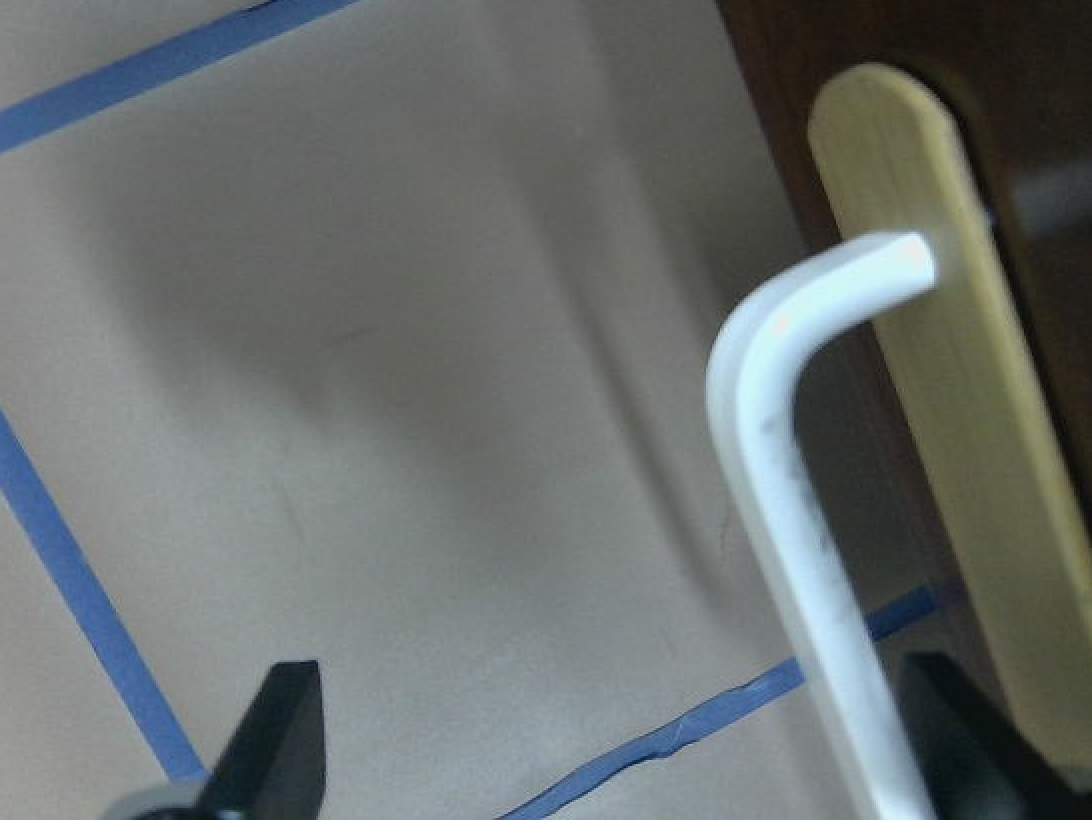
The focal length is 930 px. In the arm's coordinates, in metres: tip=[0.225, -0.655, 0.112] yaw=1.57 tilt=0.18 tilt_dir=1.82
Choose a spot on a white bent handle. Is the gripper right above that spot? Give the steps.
White bent handle: pixel (833, 291)
Going straight down, the gripper lands at: (506, 513)
Error right in the picture ≈ 0.027 m
Error up in the picture ≈ 0.066 m
Picture right, in the arm's axes = (cos(yaw), sin(yaw)) = (cos(1.57), sin(1.57)) = (0.001, 1.000)
Picture up, in the arm's axes = (-sin(yaw), cos(yaw)) = (-1.000, 0.001)
Move = error right · picture right + error up · picture up = 0.027 · (0.001, 1.000) + 0.066 · (-1.000, 0.001) = (-0.066, 0.027) m
New position = tip + move = (0.225, -0.655) + (-0.066, 0.027) = (0.159, -0.628) m
Distance to move = √((-0.066)² + 0.027²) = 0.071 m
Lined up (within 0.02 m)? 0.071 ≥ 0.02, so no
